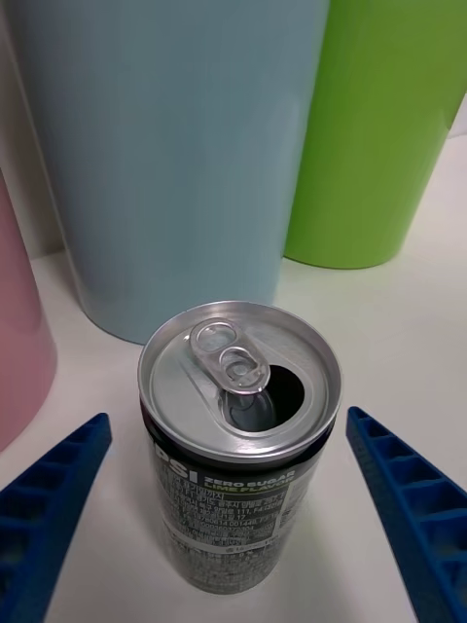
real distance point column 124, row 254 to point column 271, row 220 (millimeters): 84
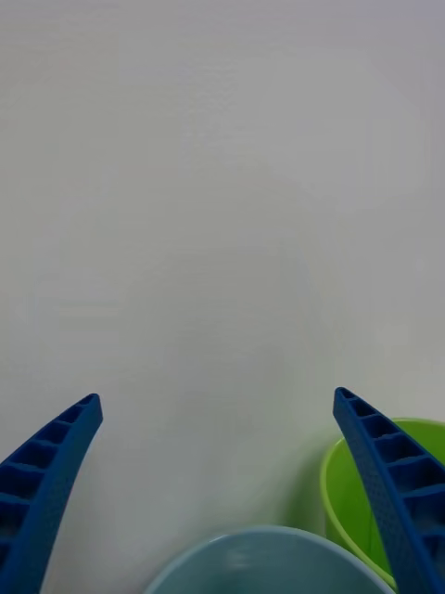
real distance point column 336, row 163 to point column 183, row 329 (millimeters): 161
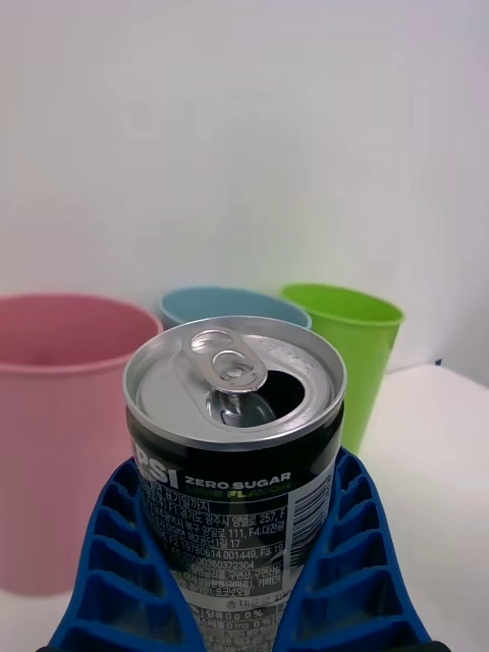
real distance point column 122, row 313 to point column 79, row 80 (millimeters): 209
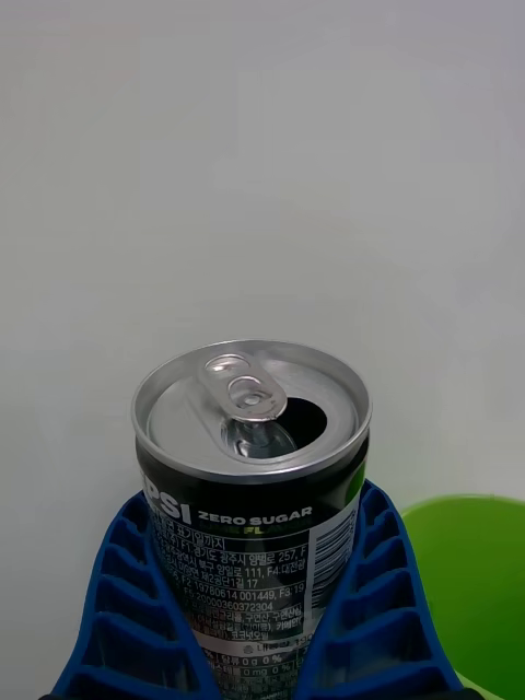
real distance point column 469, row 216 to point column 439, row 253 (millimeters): 37
